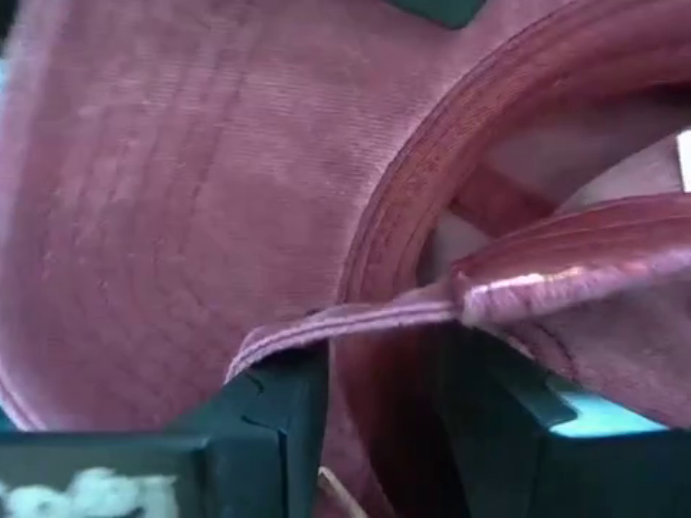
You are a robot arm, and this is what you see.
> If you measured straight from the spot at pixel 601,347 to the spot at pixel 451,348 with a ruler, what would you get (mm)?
52
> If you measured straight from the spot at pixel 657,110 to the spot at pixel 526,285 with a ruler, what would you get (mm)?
83
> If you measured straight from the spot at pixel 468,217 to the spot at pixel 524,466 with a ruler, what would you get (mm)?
75
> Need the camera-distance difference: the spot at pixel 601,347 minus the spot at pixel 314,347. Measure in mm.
33
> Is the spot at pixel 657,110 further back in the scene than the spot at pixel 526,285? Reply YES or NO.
YES
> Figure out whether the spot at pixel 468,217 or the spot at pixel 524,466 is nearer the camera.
spot at pixel 524,466
